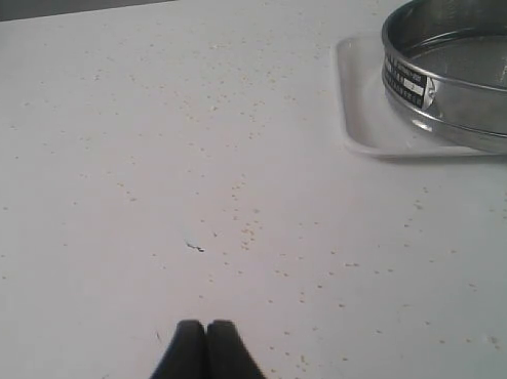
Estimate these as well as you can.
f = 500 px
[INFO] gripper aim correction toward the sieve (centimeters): 22.1 right and 4.6 up
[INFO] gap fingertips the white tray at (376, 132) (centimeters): 33.0
